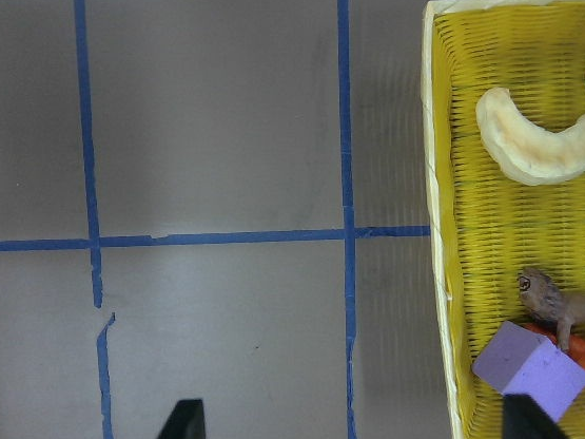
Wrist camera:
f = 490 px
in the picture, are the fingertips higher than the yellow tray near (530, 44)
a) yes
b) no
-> b)
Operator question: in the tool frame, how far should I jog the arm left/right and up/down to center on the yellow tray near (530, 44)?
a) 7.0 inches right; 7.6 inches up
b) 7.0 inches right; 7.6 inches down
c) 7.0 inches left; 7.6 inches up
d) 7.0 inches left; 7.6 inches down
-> a)
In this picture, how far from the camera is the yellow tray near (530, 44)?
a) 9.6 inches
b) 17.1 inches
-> b)
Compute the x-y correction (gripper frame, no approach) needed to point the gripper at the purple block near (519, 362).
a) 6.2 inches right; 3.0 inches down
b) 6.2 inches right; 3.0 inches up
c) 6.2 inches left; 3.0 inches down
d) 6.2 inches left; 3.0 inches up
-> a)
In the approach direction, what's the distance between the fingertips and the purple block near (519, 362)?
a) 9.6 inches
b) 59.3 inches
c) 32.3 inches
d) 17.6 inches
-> a)
